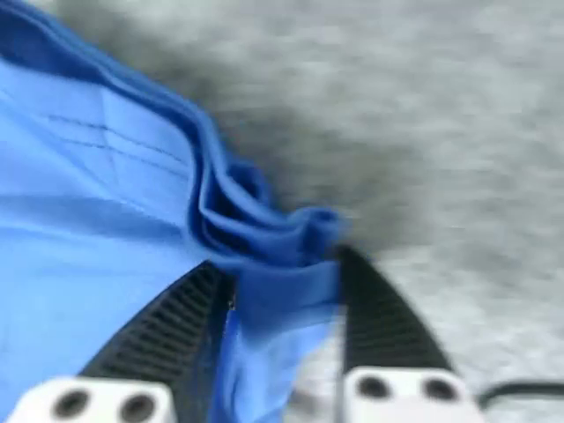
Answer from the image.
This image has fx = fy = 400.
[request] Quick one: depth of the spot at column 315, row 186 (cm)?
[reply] 12.0 centimeters
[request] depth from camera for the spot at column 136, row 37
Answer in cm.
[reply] 12.2 centimeters
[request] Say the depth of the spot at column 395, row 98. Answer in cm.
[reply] 10.4 centimeters
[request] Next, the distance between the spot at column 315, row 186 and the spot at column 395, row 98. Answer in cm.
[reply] 3.3 centimeters
